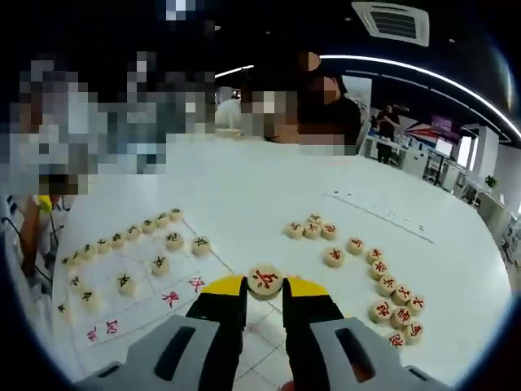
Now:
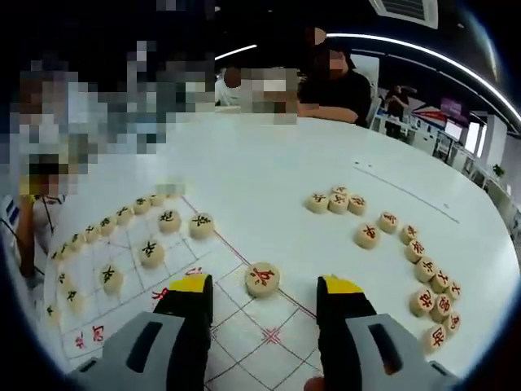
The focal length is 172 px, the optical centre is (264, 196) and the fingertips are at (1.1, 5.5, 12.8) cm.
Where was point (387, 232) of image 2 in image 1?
[354, 254]
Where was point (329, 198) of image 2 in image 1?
[304, 226]
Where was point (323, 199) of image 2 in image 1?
[299, 227]
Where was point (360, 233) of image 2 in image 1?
[327, 255]
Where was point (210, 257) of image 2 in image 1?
[208, 271]
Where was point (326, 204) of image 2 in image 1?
[301, 231]
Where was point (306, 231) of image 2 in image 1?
[283, 253]
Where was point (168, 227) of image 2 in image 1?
[173, 246]
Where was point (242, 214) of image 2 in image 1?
[233, 238]
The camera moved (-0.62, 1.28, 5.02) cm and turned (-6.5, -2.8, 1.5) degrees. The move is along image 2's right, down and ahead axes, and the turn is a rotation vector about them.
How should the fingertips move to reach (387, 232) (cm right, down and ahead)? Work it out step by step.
In image 1: (354, 254)
Lens distortion: too large to triangulate
Estimated depth ~ 16.2 cm
Right of the camera ~ 14.6 cm
Down from the camera ~ 4.2 cm
Offset = (right, down, depth) - fingertips = (14.6, 4.2, 16.2) - (1.1, 5.5, 12.8) = (13.5, -1.3, 3.4) cm
If I closed now, would that point be between the fingertips? no
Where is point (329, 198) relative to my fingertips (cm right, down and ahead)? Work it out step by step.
In image 1: (304, 226)
Lens distortion: too large to triangulate
Estimated depth ~ 20.3 cm
Right of the camera ~ 8.0 cm
Down from the camera ~ 0.1 cm
Offset = (right, down, depth) - fingertips = (8.0, 0.1, 20.3) - (1.1, 5.5, 12.8) = (6.9, -5.4, 7.5) cm
If I closed now, would that point be between the fingertips? no
